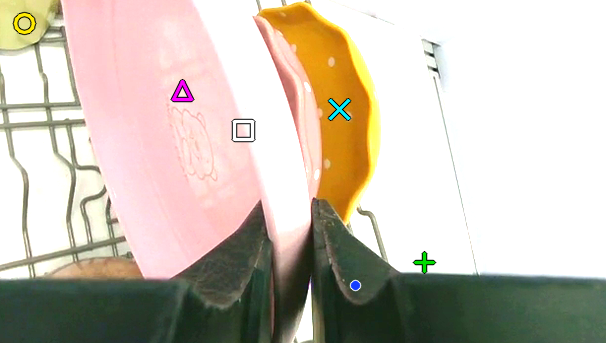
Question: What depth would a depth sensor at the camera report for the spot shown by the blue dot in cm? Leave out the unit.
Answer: 7.2

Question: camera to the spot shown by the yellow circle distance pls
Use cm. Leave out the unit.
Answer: 29.8

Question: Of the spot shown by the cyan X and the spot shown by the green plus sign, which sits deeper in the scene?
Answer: spot shown by the green plus sign

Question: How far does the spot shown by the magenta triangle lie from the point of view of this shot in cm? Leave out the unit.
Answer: 18.4

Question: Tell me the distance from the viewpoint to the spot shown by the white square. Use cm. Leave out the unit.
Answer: 10.3

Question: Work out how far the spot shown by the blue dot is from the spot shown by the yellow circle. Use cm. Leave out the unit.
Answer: 33.2

